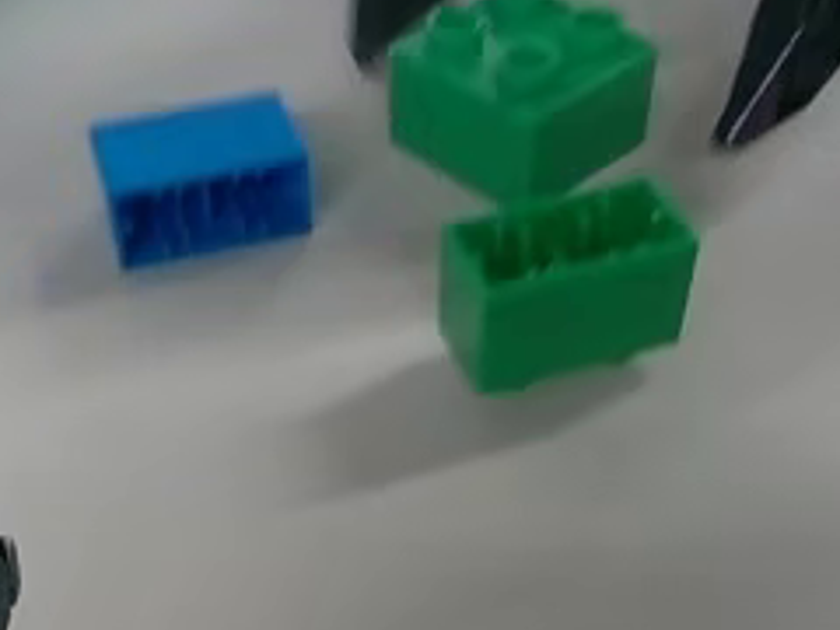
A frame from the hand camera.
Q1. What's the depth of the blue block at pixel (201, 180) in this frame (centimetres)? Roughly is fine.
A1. The camera is separated from the blue block at pixel (201, 180) by 21 centimetres.

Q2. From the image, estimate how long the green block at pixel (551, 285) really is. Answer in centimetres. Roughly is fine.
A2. Lengthwise, the green block at pixel (551, 285) comes in at around 4 centimetres.

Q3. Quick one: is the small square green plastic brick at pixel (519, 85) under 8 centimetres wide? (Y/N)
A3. Y

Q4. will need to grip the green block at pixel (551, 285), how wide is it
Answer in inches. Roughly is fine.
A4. The real-world width of the green block at pixel (551, 285) is close to 1 inch.

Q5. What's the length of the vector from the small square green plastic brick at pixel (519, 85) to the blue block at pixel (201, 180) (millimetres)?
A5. The vector from the small square green plastic brick at pixel (519, 85) to the blue block at pixel (201, 180) has a length of 51 millimetres.

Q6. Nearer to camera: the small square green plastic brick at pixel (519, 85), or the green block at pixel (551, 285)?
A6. From the camera's viewpoint, the closer of the small square green plastic brick at pixel (519, 85) and the green block at pixel (551, 285) is the green block.

